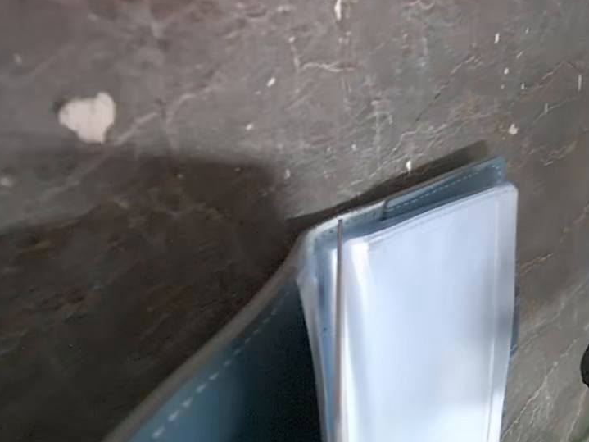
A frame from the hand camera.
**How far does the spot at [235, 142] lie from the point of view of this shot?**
0.107 meters

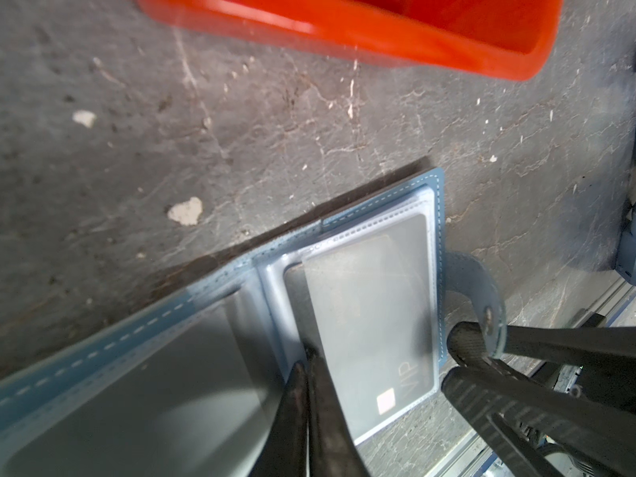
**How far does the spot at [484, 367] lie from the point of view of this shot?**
0.120 meters

